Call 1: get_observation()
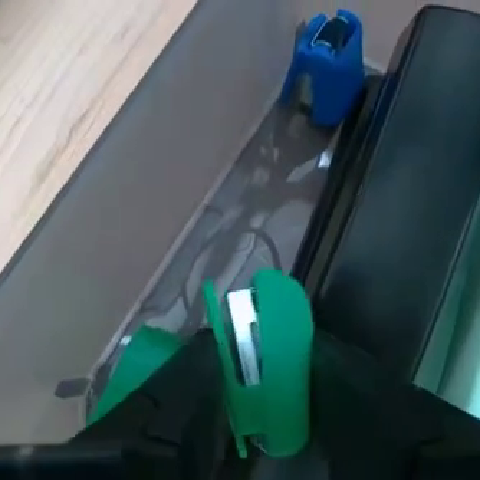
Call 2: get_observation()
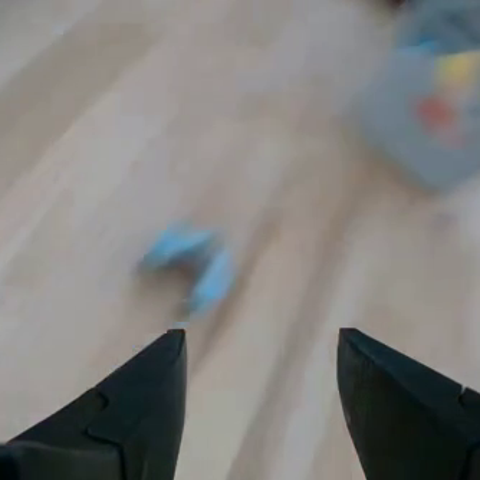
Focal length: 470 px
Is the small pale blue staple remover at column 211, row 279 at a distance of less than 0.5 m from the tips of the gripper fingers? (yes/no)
yes

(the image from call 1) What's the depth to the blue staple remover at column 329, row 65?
Looking through the camera, the blue staple remover at column 329, row 65 is about 0.142 m away.

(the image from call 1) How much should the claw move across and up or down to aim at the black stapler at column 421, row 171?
Lining the jaws up with the black stapler at column 421, row 171 requires a translation of 0.042 m right and 0.037 m up.

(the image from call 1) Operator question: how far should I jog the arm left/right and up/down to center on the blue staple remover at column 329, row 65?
To point right at the blue staple remover at column 329, row 65, I need to shift 0.025 m right and 0.064 m up.

